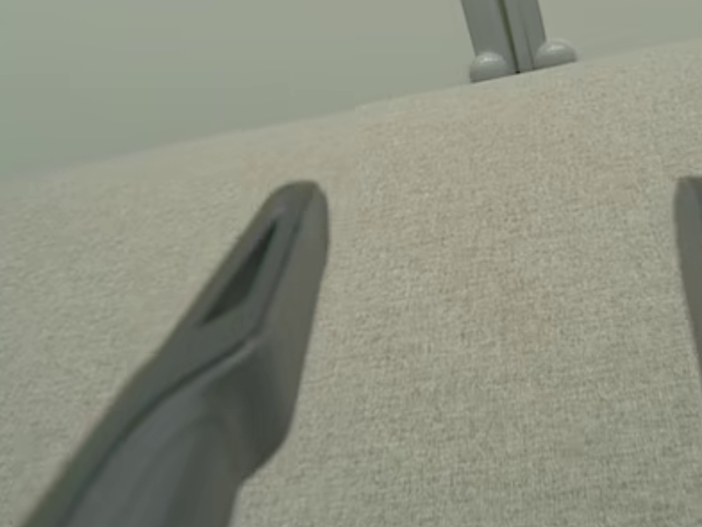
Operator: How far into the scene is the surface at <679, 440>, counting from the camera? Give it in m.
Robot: 0.256m
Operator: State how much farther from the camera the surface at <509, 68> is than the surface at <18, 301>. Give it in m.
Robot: 0.405m
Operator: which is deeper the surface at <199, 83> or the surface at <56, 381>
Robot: The surface at <199, 83>
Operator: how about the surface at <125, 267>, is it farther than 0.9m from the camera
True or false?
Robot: False
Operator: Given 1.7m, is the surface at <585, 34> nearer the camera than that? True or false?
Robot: True
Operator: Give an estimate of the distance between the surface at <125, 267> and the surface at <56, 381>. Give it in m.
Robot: 0.074m
